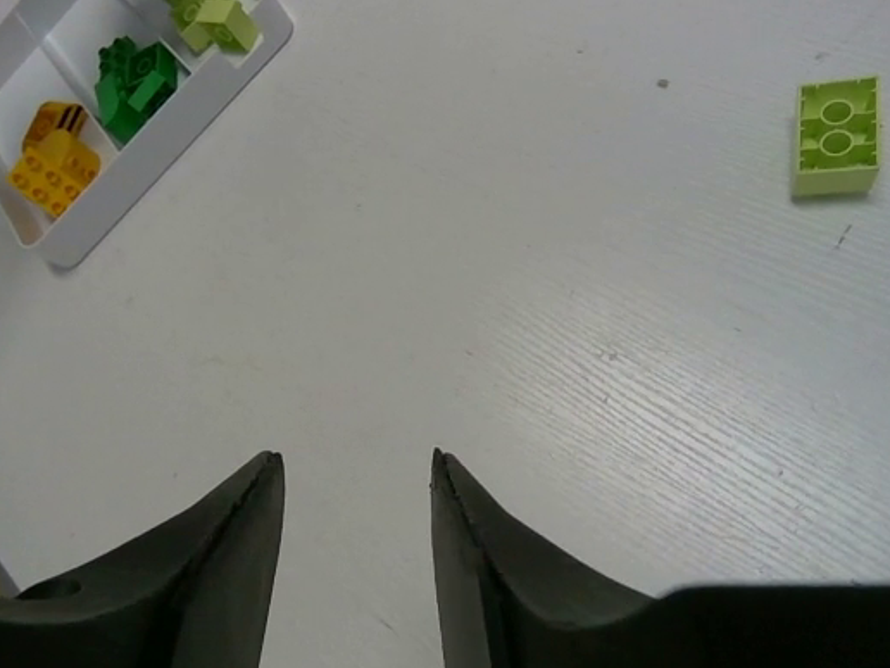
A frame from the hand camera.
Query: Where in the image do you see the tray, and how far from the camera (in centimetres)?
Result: (180, 142), 50.6 cm
